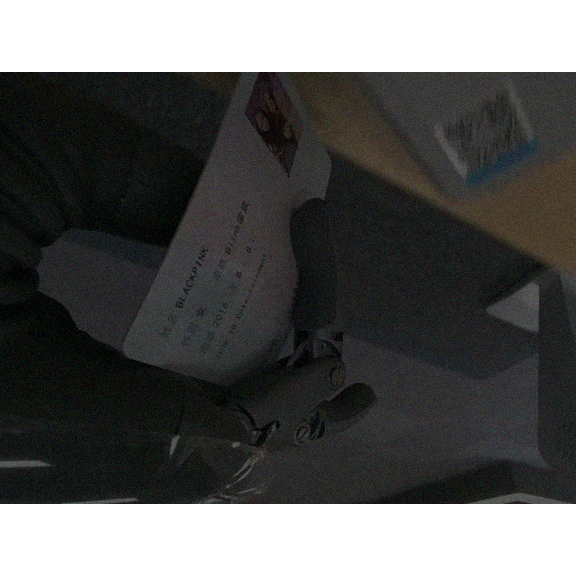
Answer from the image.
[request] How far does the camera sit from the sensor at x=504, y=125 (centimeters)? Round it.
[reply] It's roughly 11 cm from the lens.
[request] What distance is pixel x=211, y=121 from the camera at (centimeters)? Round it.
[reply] About 84 cm.
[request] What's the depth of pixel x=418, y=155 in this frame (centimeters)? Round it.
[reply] Depth: 12 cm.
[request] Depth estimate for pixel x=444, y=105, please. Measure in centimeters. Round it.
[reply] Around 10 cm.
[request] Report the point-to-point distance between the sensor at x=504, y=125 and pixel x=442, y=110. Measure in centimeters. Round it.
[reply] Close to 2 cm.
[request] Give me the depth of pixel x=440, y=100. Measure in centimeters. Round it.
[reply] About 10 cm.
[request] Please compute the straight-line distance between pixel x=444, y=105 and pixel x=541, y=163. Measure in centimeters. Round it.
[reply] Roughly 4 cm.
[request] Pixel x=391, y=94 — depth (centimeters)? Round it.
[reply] 10 cm or so.
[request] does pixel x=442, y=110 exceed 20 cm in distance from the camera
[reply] Nope.
